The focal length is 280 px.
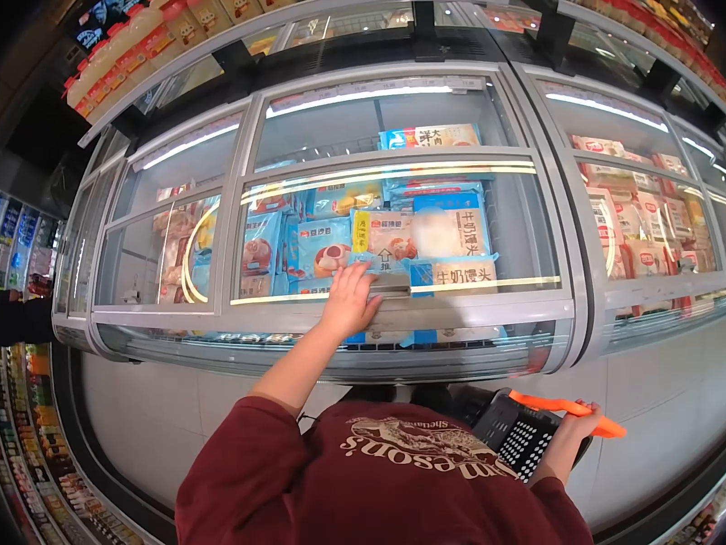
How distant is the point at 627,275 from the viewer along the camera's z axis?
527 mm

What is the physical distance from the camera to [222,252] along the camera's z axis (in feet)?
1.845

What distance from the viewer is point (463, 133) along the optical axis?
28.15 inches

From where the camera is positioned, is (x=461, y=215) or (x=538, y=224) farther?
(x=461, y=215)

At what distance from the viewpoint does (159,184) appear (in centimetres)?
91.8

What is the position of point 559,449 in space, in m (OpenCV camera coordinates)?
(0.331, 0.294, 0.314)

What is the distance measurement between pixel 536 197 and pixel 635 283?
11.73 inches

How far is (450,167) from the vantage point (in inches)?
27.39

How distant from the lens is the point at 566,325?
16.09 inches

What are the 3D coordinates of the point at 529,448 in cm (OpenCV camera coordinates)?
(59.7, 62.8, 72.8)

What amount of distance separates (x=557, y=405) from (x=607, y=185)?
2.285 ft

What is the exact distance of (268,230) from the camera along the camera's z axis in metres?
0.832

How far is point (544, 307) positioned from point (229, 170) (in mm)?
746

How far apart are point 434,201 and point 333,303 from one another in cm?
50.6

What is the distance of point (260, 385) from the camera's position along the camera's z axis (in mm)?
340

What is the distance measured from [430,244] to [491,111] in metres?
0.431

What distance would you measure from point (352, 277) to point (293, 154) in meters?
0.662

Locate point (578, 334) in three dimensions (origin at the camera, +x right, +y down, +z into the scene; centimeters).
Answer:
(40.2, 11.1, 39.9)

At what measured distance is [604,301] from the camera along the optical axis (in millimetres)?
382
